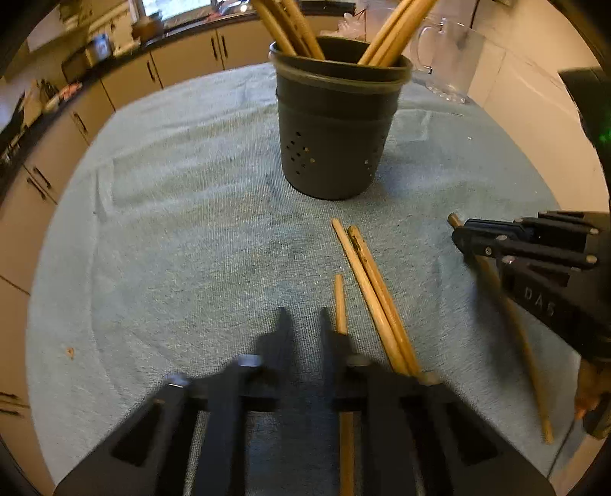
Query: How far away does point x=408, y=220 sit from the point where this was shot? Report lengths in mm. A rough figure will do. Answer in JSON.
Result: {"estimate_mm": 155}
Query: How far away does point x=387, y=65 sit from the point where this was shot? Report lengths in mm. A rough figure will do. Answer in JSON.
Result: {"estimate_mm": 94}
Query: How far away does point x=471, y=224 sit from the point where this was shot? Report lengths in mm. A rough figure will do. Answer in JSON.
Result: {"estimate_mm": 135}
Query: How far away does point x=453, y=99 sit from the point where this was shot? Report lengths in mm. A rough figure will do. Answer in JSON.
Result: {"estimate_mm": 269}
Query: How far away does point x=300, y=372 sit from the point where this was shot? Report lengths in mm. A rough figure will do. Answer in JSON.
Result: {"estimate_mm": 113}
Query: How far away does point x=225, y=228 sit from the point where this was shot? Report lengths in mm. A rough figure will do. Answer in JSON.
Result: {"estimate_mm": 153}
Query: Please report the distance between the lens and point x=416, y=219. Report lengths in mm. A rough figure will do. Answer in JSON.
Result: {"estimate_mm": 156}
Query: need distance point x=387, y=65 to point x=471, y=224
Report lengths in mm. A rough figure will do. Answer in JSON.
Result: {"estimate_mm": 119}
